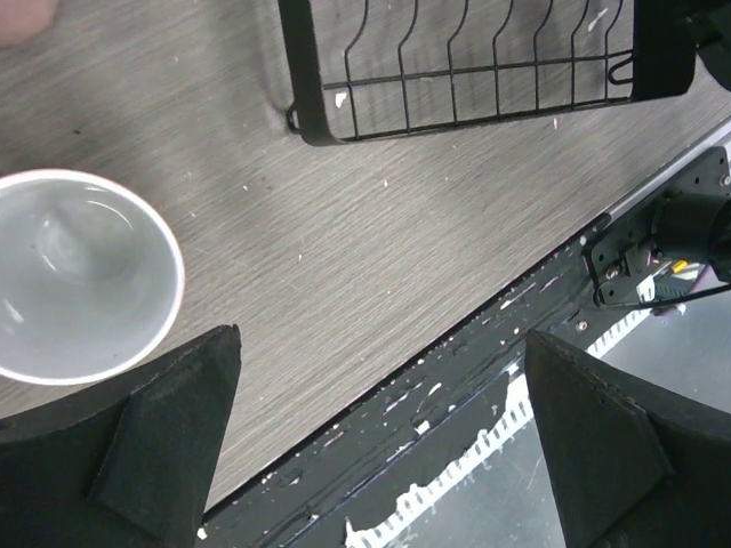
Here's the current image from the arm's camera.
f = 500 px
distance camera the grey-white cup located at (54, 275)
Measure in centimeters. 26.7 cm, roughly.
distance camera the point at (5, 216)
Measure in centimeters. 19.3 cm, roughly.
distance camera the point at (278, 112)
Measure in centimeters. 30.2 cm, roughly.
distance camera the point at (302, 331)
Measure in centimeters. 34.0 cm, roughly.
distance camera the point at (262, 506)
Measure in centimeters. 35.4 cm, roughly.
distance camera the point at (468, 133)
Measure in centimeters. 36.0 cm, roughly.
